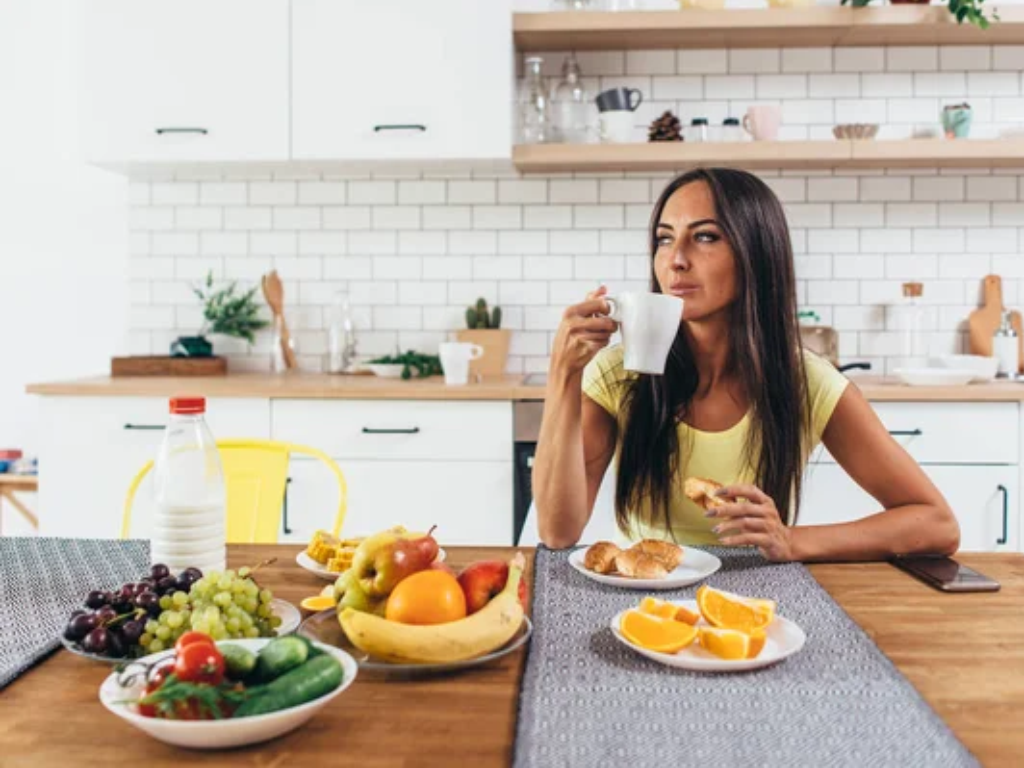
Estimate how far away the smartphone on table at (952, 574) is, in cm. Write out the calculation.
Opposite edges: (891, 562), (1000, 586)
Physical size: about 15.7 cm
Size in pixels = sqrt((1000 - 891)^2 + (586 - 562)^2) = 112 px
Focal length: about 1040 px
Depth = focal length * physical size / size in pixels = 1040 * 15.7 / 112 = 145.8 cm
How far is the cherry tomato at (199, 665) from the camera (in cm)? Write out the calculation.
Opposite edges: (174, 664), (225, 664)
Physical size: about 4.4 cm
Size in pixels = 225 - 174 = 51 px
Depth = focal length * physical size / size in pixels = 1040 * 4.4 / 51 = 89.7 cm
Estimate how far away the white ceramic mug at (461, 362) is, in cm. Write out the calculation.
Opposite edges: (438, 353), (483, 353)
Physical size: about 13.9 cm
Size in pixels = 483 - 438 = 45 px
Depth = focal length * physical size / size in pixels = 1040 * 13.9 / 45 = 321.2 cm
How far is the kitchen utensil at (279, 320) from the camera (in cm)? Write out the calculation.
Opposite edges: (268, 271), (288, 370)
Physical size: about 37.1 cm
Size in pixels = sqrt((288 - 268)^2 + (370 - 271)^2) = 101 px
Depth = focal length * physical size / size in pixels = 1040 * 37.1 / 101 = 382.0 cm
